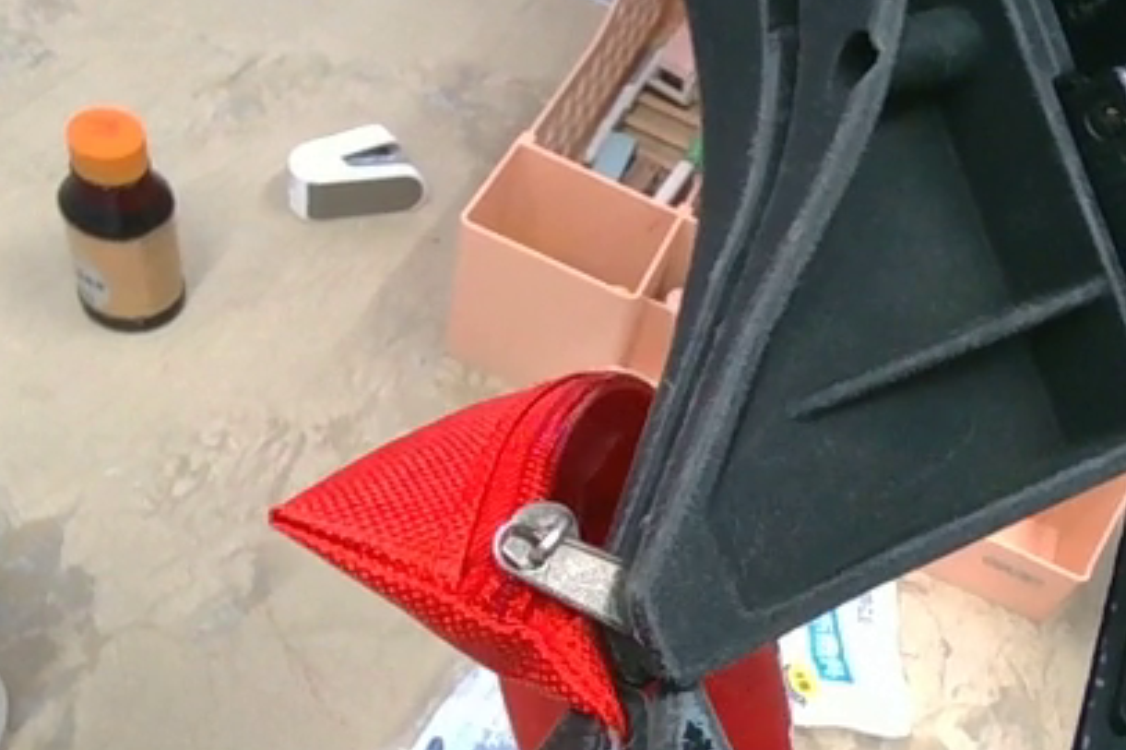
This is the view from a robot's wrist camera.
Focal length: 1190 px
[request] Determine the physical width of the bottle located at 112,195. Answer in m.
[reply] 0.041 metres
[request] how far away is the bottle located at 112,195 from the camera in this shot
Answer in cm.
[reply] 48.0 centimetres
